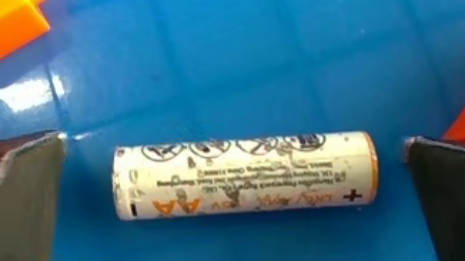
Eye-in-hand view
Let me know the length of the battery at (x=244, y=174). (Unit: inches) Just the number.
2
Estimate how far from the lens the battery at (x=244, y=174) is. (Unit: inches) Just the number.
4
